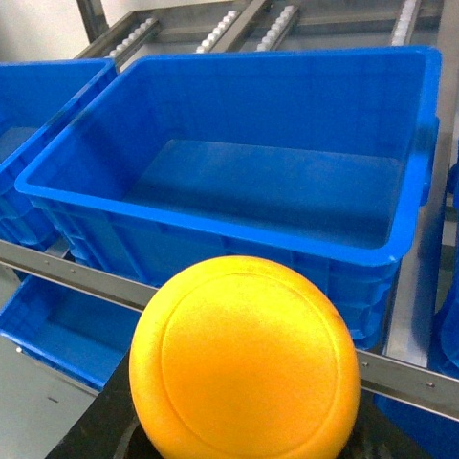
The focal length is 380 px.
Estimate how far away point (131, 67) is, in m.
0.601
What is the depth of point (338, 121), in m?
0.538
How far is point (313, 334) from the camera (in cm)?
6.6
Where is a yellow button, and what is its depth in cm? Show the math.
Position in the image: (245, 367)
Edges: (130, 357), (356, 357)
Size in pixels = 356 - 130 = 226 px
Actual size ≈ 4.0 cm
Depth = focal length * actual size / size in pixels = 380 * 4.0 / 226 = 6.7 cm
